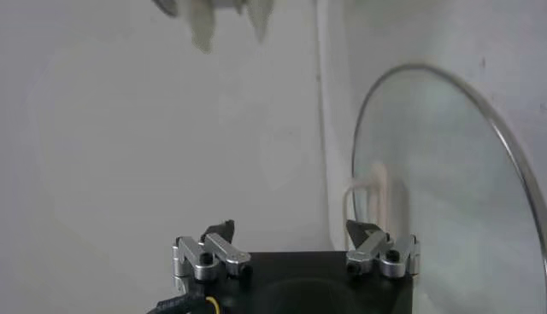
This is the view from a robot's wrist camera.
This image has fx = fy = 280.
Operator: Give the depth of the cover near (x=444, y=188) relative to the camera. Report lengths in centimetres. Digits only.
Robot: 21.4
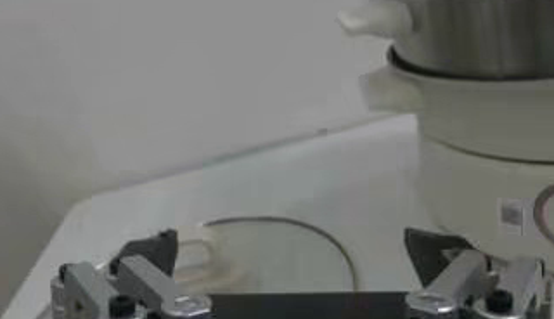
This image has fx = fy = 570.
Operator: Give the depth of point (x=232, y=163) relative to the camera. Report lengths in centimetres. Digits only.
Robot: 75.0
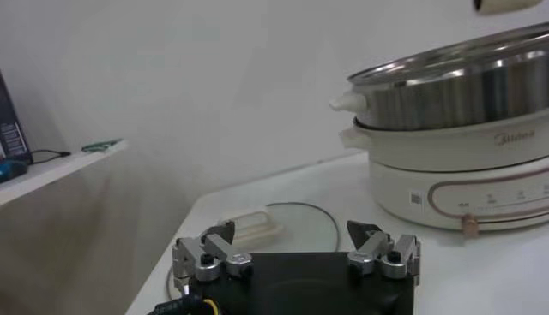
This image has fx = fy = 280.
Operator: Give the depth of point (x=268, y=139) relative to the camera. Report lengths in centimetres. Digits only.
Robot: 75.5
